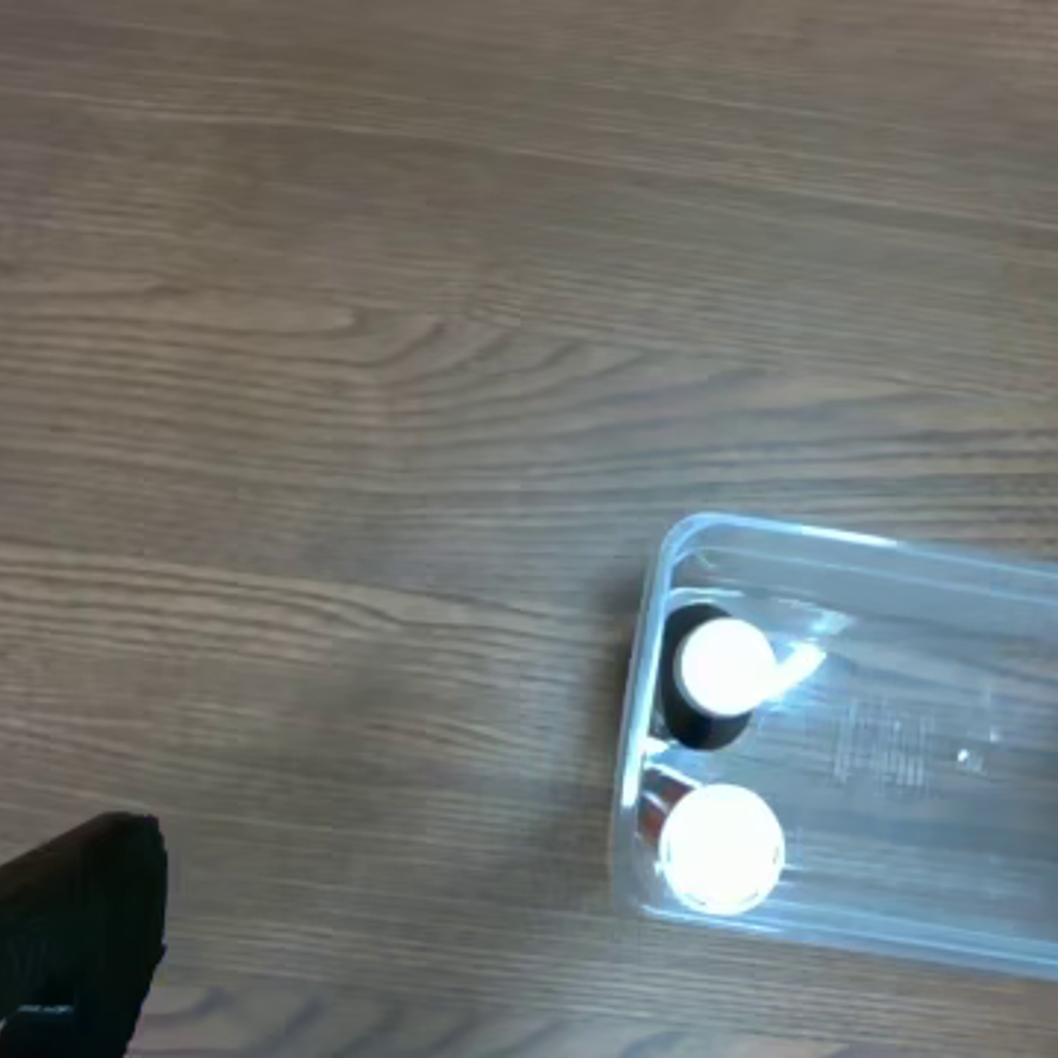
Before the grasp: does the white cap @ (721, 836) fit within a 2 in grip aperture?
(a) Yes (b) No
(a) Yes
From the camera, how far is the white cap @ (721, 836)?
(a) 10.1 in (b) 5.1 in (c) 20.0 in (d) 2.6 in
(a) 10.1 in
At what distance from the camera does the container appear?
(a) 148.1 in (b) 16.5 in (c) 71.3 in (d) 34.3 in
(b) 16.5 in
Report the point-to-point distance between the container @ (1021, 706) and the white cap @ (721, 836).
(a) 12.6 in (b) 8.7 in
(b) 8.7 in
